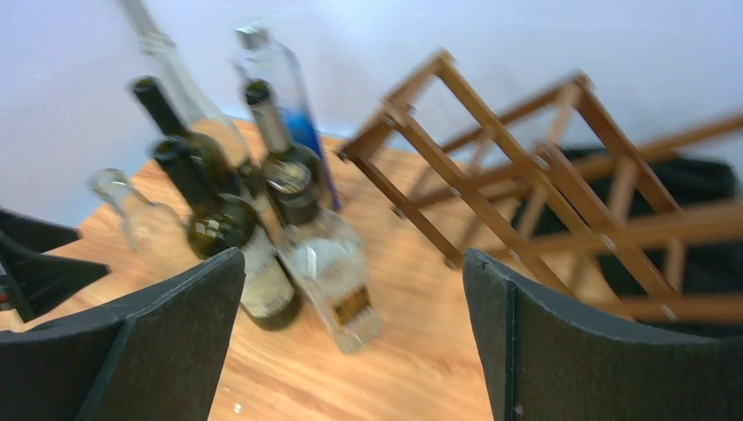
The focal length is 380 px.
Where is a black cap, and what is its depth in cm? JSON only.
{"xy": [173, 158], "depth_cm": 30.3}
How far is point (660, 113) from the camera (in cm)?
49.5
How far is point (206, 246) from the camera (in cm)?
36.8
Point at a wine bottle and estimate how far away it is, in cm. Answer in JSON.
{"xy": [225, 227], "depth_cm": 36.4}
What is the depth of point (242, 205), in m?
0.377
